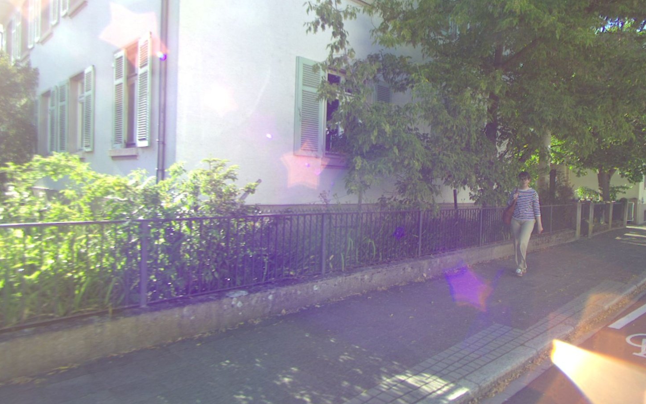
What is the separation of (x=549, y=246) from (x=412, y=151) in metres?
5.91

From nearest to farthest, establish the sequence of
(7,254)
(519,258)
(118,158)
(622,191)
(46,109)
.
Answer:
(7,254)
(519,258)
(118,158)
(46,109)
(622,191)

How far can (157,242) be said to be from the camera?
3920 mm

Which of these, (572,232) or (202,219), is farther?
(572,232)

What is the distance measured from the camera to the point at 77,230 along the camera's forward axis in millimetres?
3858

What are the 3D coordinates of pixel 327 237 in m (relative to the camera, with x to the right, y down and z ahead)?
(0.07, 0.44, 5.66)

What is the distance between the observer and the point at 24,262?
3.40 meters

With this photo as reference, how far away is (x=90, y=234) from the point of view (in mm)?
3869

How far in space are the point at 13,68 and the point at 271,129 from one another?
11.5m

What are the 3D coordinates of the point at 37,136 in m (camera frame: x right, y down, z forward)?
(-8.37, -1.86, 13.41)

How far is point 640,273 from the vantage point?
7.66 meters

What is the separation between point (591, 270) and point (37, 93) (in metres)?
15.1

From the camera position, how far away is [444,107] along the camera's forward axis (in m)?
6.54

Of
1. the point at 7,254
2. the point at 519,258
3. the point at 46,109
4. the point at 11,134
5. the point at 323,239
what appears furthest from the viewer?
the point at 46,109

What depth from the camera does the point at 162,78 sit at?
22.1ft

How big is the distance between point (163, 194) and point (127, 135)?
494 cm

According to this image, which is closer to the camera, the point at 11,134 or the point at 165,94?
the point at 165,94

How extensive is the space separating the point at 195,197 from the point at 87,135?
6228mm

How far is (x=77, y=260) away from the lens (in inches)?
149

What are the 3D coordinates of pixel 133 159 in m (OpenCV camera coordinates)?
(-3.29, -0.71, 7.87)

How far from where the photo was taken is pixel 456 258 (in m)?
7.56

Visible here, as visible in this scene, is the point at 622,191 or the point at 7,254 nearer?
the point at 7,254

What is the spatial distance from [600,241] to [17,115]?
16.7 meters
